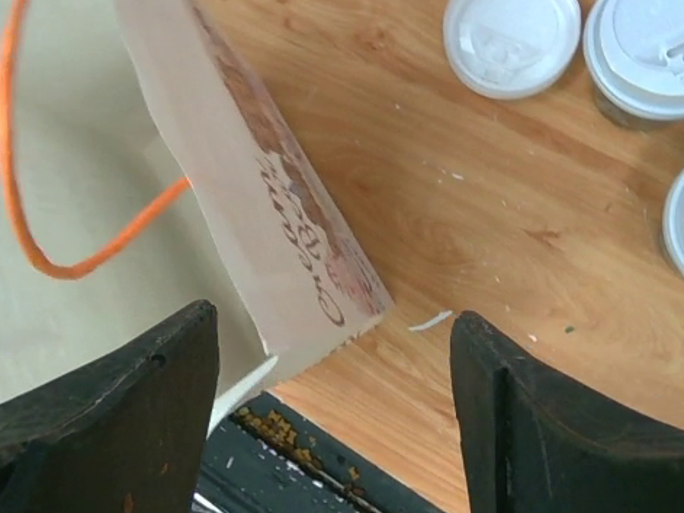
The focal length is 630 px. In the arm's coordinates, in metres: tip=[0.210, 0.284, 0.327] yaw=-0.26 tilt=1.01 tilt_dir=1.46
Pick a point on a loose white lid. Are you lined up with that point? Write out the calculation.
Loose white lid: at (513, 26)
Spot straight below the gripper: (454, 315)
Error right in the picture ≈ 0.049 m
Error up in the picture ≈ 0.197 m
Picture right, in the arm's axes = (cos(yaw), sin(yaw)) = (cos(-0.26), sin(-0.26)) = (0.966, -0.257)
Picture up, in the arm's axes = (-sin(yaw), cos(yaw)) = (0.257, 0.966)
Move = error right × picture right + error up × picture up = 0.049 × (0.966, -0.257) + 0.197 × (0.257, 0.966) = (0.098, 0.178) m
Target = tip + move = (0.210, 0.284) + (0.098, 0.178) = (0.308, 0.462) m
Distance to move = √(0.098² + 0.178²) = 0.203 m
Lined up (within 0.02 m)? 0.203 ≥ 0.02, so no
